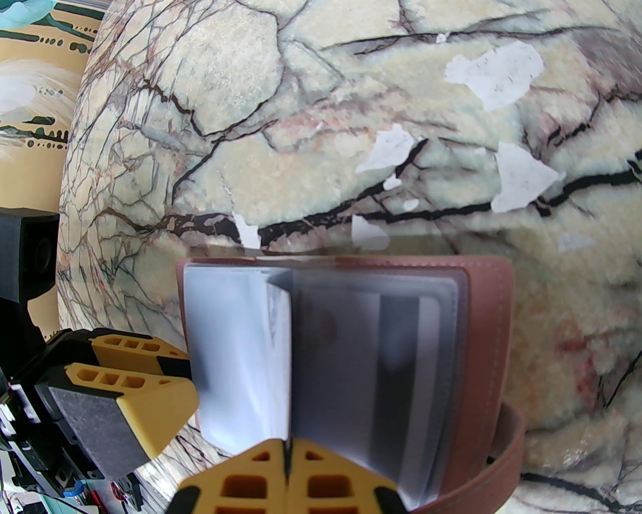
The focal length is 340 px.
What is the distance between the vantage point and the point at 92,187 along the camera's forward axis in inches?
13.08

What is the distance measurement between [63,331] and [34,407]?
0.272 ft

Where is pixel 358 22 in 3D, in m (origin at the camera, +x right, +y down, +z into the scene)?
(0.029, -0.104, 0.116)

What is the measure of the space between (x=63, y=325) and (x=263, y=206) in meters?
0.515

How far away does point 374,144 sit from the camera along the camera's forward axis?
11.7 centimetres

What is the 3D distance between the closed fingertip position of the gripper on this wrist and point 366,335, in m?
0.035

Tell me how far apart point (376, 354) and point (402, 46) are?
113mm

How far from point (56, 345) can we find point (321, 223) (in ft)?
0.540

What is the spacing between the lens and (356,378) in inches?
4.06

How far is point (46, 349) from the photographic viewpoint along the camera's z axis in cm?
15.3

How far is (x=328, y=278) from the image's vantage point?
0.110 metres

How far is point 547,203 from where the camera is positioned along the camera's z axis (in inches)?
3.06

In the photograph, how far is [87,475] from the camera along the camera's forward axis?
0.424ft

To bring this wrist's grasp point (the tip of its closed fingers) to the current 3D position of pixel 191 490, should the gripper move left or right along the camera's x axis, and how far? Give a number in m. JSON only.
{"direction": "left", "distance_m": 0.024}

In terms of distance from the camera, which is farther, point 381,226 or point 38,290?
point 38,290

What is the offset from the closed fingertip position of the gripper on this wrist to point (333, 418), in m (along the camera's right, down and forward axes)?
(0.013, 0.007, 0.019)

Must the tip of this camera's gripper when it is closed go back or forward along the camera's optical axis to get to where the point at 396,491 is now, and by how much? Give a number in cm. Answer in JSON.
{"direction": "back", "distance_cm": 3.3}

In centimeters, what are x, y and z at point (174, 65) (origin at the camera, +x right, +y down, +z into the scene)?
(-9.0, -15.1, 21.5)

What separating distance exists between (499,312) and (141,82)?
0.316 m

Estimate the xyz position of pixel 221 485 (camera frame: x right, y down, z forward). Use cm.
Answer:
(-1.6, 5.1, 6.3)

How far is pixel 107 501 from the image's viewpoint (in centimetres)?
46.4

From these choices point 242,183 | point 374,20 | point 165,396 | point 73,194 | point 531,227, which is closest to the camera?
point 531,227

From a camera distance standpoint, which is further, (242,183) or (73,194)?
(73,194)

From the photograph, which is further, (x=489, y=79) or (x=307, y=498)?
(x=489, y=79)

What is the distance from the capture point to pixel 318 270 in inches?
4.47

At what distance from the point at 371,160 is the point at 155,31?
11.04 inches

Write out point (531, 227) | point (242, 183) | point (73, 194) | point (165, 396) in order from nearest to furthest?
point (531, 227) < point (165, 396) < point (242, 183) < point (73, 194)
